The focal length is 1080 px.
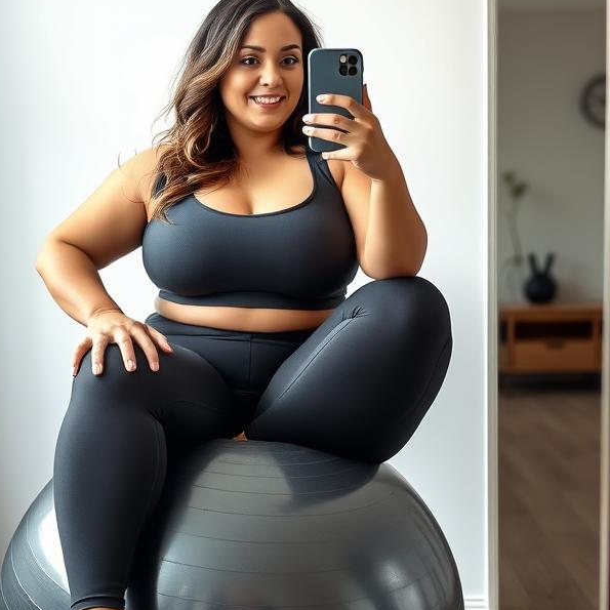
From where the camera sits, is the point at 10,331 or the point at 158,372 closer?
the point at 158,372

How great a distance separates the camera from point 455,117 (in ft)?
8.18

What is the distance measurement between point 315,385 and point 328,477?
0.15 m

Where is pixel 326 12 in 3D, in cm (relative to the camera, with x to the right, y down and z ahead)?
(5, -65, 247)

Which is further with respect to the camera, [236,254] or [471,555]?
[471,555]

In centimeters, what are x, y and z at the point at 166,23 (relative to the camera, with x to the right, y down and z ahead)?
(-31, -63, 247)

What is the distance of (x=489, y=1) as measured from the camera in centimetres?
244

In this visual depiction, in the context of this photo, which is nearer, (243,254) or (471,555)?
(243,254)

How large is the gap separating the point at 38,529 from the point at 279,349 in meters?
0.49

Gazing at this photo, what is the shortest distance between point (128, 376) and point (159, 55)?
117 cm

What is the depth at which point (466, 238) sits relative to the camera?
2507 millimetres

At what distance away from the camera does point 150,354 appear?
1555 millimetres

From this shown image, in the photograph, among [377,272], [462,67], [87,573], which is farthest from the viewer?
[462,67]

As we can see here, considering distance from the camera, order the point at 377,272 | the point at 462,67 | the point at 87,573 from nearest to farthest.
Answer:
the point at 87,573 → the point at 377,272 → the point at 462,67

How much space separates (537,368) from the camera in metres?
6.02

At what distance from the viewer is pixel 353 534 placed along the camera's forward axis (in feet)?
4.92

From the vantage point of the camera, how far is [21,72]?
8.16ft

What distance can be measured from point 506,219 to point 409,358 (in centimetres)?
539

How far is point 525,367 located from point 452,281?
3611 millimetres

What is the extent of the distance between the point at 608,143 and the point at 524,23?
618 cm

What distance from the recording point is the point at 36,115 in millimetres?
2496

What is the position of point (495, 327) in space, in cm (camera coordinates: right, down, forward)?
(44, 5, 250)

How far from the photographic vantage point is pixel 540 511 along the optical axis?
3652 mm
